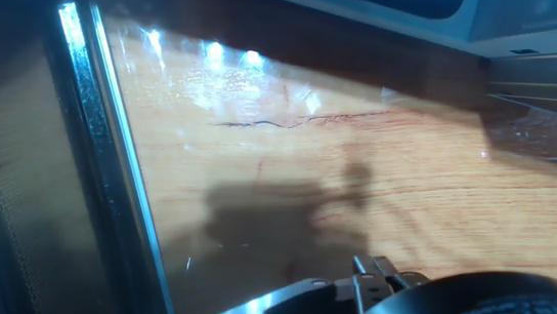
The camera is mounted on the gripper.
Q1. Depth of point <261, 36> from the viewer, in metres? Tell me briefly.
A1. The range from the camera to point <261, 36> is 0.40 m.

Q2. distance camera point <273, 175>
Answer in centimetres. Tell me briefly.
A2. From the lens, point <273, 175> is about 42 cm away.

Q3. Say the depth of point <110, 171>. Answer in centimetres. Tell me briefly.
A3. Point <110, 171> sits 35 cm from the camera.

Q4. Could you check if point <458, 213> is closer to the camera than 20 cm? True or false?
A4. false

